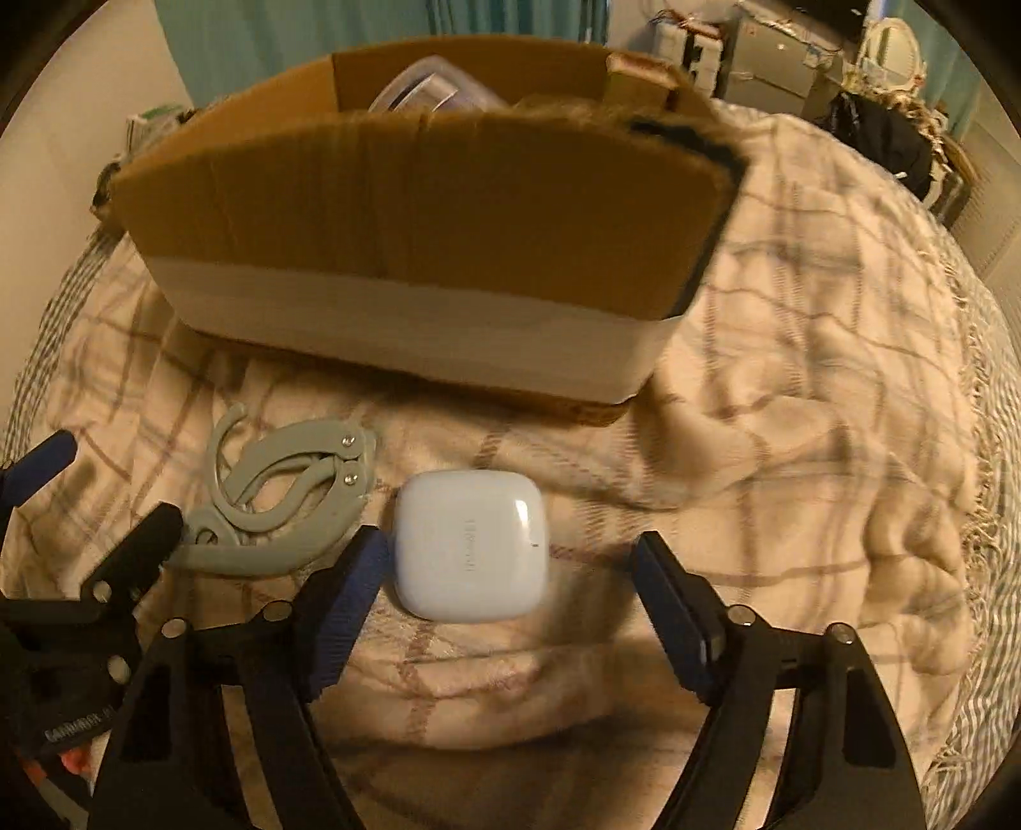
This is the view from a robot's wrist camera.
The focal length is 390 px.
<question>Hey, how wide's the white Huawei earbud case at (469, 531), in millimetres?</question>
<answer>It's about 47 mm across.</answer>
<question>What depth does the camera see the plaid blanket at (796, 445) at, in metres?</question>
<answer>0.120 m from the camera.</answer>
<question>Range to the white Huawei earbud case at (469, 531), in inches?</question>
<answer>The white Huawei earbud case at (469, 531) sits about 4.5 in away.</answer>
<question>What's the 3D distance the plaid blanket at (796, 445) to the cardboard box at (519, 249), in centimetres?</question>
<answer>Approximately 12.2 cm.</answer>
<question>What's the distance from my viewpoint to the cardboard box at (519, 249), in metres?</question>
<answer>Its depth is about 0.081 m.</answer>
